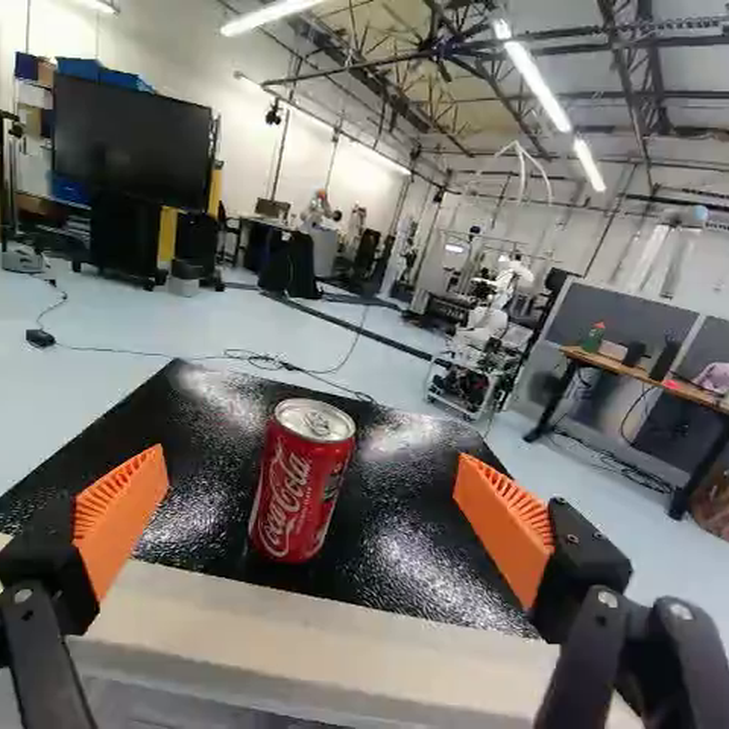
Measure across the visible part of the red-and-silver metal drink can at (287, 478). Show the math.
Physical span ≈ 6.0 cm
Opposite edges: (260, 472), (339, 490)
Span in the image = √((339 - 260)² + (490 - 472)²) = 81 px
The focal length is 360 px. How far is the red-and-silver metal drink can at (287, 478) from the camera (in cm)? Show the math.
Depth = focal length · physical span / span in the image = 360 · 6.0 / 81 = 26.7 cm
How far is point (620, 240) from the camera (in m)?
6.34
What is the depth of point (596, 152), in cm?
651.1
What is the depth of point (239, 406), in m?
0.47
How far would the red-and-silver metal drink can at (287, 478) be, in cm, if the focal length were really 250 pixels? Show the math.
Depth = focal length · physical span / span in the image = 250 · 6.0 / 81 = 18.5 cm
